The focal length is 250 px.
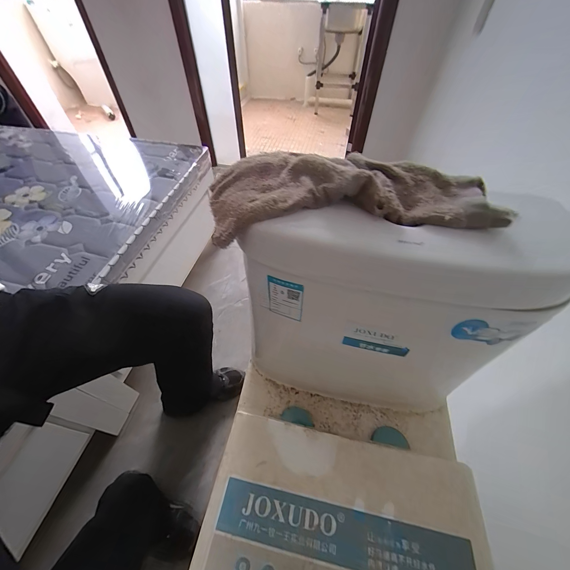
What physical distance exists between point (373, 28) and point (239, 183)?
2.539ft

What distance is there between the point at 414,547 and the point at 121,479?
2.280 feet

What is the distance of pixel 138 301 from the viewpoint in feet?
1.589

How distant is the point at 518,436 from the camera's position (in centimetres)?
52.3

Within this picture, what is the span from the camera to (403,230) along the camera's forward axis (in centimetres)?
24.8

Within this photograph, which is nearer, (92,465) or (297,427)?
(297,427)

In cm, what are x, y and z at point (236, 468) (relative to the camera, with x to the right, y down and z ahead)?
(-6.9, 26.2, 36.1)

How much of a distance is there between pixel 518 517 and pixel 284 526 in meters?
0.509

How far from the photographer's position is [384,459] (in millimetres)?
370

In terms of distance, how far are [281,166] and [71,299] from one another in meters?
0.407

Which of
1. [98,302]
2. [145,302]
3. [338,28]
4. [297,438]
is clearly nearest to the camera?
[297,438]

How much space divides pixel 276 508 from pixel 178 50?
1832 millimetres

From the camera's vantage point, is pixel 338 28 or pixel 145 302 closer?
pixel 145 302

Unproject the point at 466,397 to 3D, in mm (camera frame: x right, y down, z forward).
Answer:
(418, 259, 581)

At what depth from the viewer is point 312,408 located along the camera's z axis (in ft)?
1.511

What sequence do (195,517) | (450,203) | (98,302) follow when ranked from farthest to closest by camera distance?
(195,517), (98,302), (450,203)

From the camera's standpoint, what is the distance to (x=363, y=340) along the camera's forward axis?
12.46 inches

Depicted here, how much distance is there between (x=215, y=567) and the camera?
298mm

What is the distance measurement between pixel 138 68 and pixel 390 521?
6.967 ft

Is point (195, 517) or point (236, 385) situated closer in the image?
point (195, 517)

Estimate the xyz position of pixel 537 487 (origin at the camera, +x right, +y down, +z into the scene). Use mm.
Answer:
(491, 393, 492)

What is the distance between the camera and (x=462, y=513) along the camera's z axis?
1.100ft

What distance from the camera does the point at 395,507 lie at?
1.096 ft
